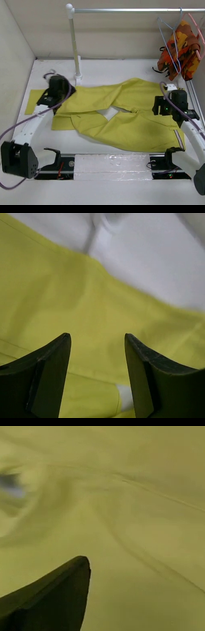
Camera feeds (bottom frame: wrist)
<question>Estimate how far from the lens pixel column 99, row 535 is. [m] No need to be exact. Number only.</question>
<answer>0.27</answer>
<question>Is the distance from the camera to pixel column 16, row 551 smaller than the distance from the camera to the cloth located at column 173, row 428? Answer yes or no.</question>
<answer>No.</answer>
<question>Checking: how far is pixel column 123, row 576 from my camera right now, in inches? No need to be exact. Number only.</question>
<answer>10</answer>
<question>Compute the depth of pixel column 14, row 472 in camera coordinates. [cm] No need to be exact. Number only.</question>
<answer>25</answer>
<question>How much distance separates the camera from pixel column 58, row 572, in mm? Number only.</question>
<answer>125</answer>
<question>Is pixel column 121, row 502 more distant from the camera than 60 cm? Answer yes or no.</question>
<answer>No.</answer>
